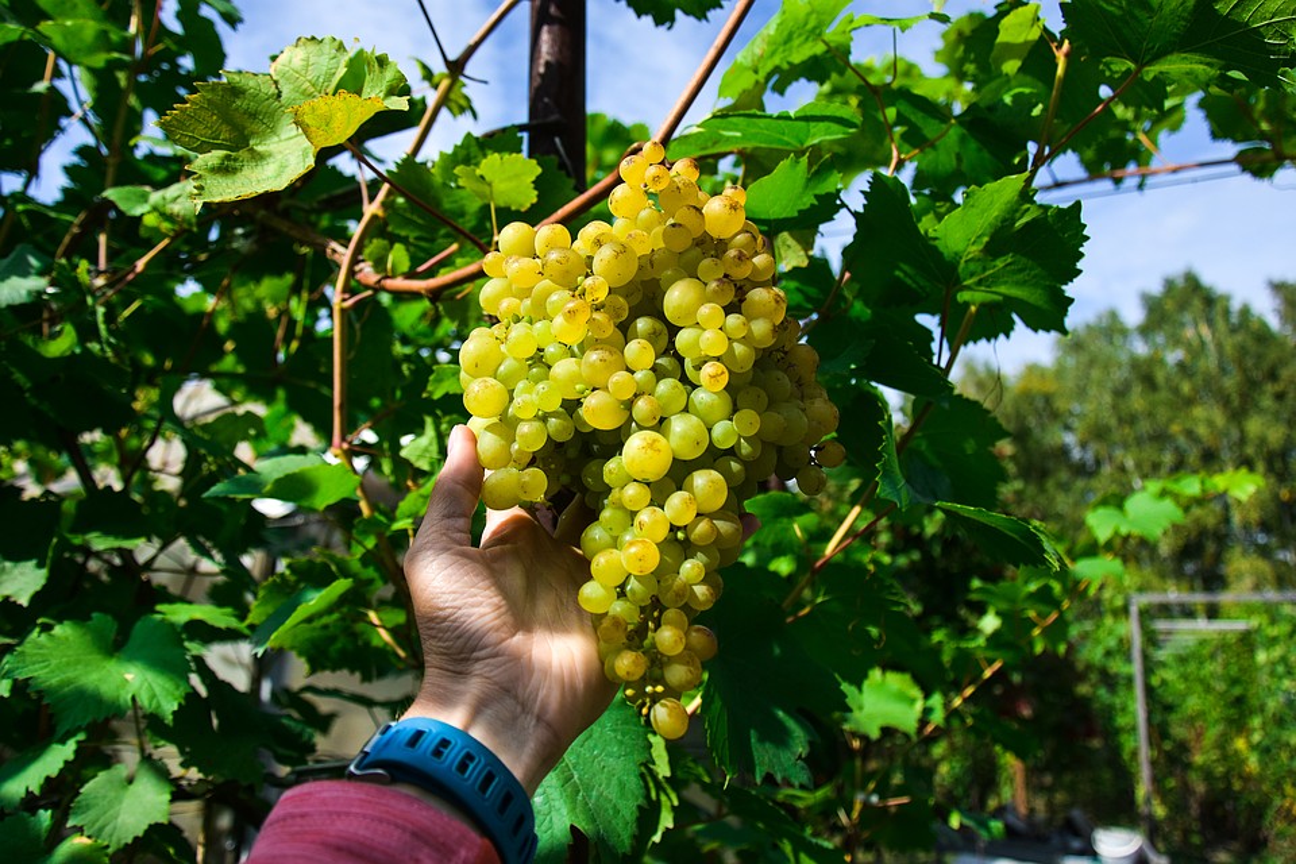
teleop here, will the green grape at x=645, y=405 fit between the pads at 0.3 m open?
Answer: yes
Longest side of the green grape at x=645, y=405 — how long?
Answer: roughly 0.224 m
Work out how far the green grape at x=645, y=405 is from the camera's viewpoint.
Answer: roughly 0.426 m
How far is the grape leaf at x=269, y=124 from me, looking through this camera?
Answer: roughly 0.517 m
